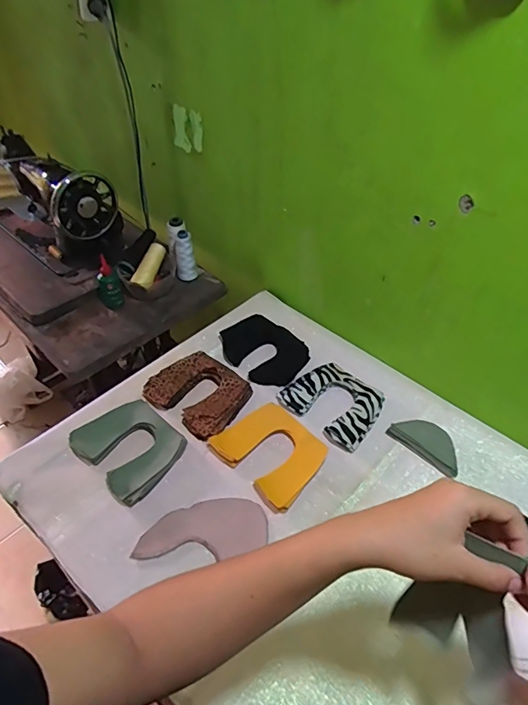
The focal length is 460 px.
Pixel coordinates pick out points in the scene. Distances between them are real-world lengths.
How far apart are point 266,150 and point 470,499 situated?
703 mm

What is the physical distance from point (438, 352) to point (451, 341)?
0.115ft

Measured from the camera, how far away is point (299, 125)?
28.92 inches

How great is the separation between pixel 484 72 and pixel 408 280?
29.6cm

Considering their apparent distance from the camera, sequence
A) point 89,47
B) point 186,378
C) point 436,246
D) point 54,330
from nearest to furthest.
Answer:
point 436,246, point 186,378, point 54,330, point 89,47

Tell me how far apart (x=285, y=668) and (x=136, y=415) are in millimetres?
418

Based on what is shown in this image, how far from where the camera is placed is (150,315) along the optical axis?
1013 mm

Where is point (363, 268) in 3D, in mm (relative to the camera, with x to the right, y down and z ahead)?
(169, -142, 783)

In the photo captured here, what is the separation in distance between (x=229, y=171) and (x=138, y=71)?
0.966 feet

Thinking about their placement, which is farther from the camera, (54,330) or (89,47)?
(89,47)

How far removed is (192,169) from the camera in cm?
101.8

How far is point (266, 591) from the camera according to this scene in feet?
1.07

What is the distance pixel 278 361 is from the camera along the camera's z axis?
0.86 metres

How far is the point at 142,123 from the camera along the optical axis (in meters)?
1.02

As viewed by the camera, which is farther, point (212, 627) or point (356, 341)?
point (356, 341)

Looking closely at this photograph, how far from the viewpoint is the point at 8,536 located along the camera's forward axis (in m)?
1.40

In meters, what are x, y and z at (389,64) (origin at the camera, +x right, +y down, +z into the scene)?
(0.163, -0.374, 0.595)

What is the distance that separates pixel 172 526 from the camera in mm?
641

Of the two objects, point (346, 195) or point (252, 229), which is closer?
point (346, 195)

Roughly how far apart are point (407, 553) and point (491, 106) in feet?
1.64

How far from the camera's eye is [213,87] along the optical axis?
82.9cm

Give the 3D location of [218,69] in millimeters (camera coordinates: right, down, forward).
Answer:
(-78, -491, 795)

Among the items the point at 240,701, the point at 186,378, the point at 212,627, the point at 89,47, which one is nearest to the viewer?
the point at 212,627
